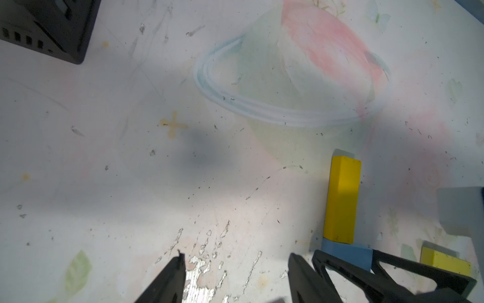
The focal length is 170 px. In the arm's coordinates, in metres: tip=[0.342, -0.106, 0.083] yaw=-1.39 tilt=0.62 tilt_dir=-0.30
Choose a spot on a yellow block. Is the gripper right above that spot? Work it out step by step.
Yellow block: pixel (343, 188)
Going straight down, the gripper lands at: (214, 222)
Offset right in the picture ≈ 0.143 m
Offset up in the picture ≈ 0.028 m
Picture right, in the arm's axes = (cos(yaw), sin(yaw)) = (cos(-1.39), sin(-1.39)) = (0.180, -0.984)
Picture up, in the arm's axes = (-sin(yaw), cos(yaw)) = (0.984, 0.180)
Move = offset right · picture right + offset up · picture up = 0.143 · (0.180, -0.984) + 0.028 · (0.984, 0.180) = (0.053, -0.136) m
New position = tip + move = (0.342, -0.106) + (0.053, -0.136) = (0.395, -0.242) m
Distance to move = √(0.053² + (-0.136)²) = 0.146 m
Lined up (within 0.02 m)? 0.146 ≥ 0.02, so no
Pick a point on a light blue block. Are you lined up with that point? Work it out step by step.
Light blue block: pixel (355, 254)
Going straight down, the gripper lands at: (214, 222)
Offset right in the picture ≈ 0.155 m
Offset up in the picture ≈ -0.040 m
Picture right, in the arm's axes = (cos(yaw), sin(yaw)) = (cos(-1.39), sin(-1.39)) = (0.180, -0.984)
Picture up, in the arm's axes = (-sin(yaw), cos(yaw)) = (0.984, 0.180)
Move = offset right · picture right + offset up · picture up = 0.155 · (0.180, -0.984) + (-0.040) · (0.984, 0.180) = (-0.011, -0.160) m
New position = tip + move = (0.342, -0.106) + (-0.011, -0.160) = (0.331, -0.266) m
Distance to move = √((-0.011)² + (-0.160)²) = 0.160 m
Lined up (within 0.02 m)? 0.160 ≥ 0.02, so no
